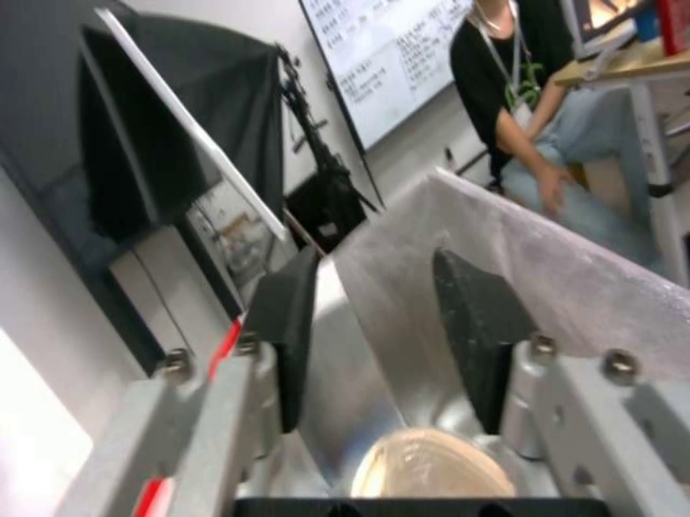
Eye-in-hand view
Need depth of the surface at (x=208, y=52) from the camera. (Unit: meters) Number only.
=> 1.083
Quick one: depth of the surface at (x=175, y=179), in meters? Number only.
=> 1.049
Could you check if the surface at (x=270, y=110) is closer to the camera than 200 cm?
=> Yes
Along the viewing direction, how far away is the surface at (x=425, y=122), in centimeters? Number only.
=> 256.9
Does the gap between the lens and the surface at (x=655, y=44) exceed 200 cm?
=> No
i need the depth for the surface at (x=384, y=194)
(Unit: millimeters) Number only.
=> 2663
